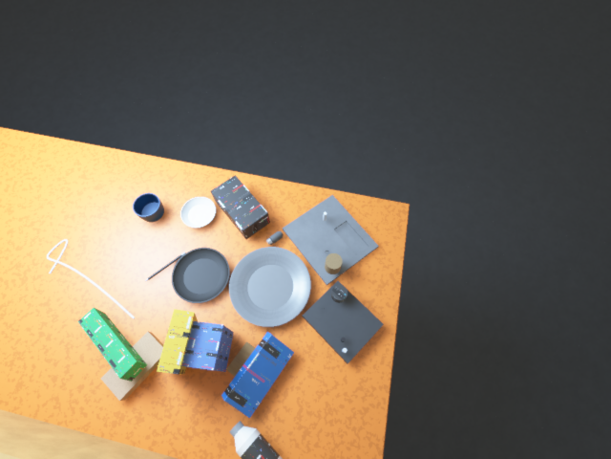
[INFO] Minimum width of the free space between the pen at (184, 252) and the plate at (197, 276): 9 mm
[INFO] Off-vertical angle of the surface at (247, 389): 58°
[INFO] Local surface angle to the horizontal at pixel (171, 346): 14°
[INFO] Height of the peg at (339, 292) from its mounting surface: 29 mm
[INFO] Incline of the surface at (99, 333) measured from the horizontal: 11°
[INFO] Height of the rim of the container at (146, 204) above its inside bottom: 42 mm
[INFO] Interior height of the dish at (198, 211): 16 mm
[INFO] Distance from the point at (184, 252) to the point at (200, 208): 140 mm
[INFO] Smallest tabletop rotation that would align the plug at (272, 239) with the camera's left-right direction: 38°
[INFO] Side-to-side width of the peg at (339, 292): 39 mm
